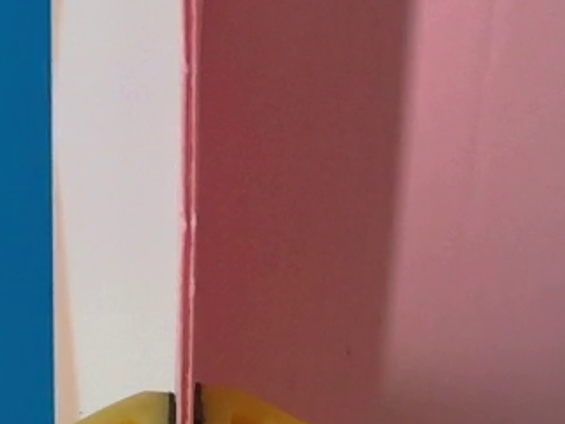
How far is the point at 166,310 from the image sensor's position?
428mm

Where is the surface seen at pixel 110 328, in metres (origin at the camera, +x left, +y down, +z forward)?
(0.107, 0.072, 0.423)

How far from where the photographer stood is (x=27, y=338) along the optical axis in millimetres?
411

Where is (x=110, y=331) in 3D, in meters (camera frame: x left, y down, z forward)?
(0.107, 0.074, 0.424)

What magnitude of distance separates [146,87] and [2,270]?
0.139 m

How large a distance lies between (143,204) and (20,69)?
0.346 ft

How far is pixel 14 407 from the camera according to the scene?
1.385 ft

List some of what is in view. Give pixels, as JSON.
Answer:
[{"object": "paper box", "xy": [456, 102]}]

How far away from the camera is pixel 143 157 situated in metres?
0.397

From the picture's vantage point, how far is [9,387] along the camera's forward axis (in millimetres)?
417

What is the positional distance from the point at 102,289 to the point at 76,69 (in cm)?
13.4

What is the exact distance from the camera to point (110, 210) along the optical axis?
1.317ft

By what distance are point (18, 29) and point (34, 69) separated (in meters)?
0.024

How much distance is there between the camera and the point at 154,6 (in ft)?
1.224

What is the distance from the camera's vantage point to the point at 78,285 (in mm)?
410
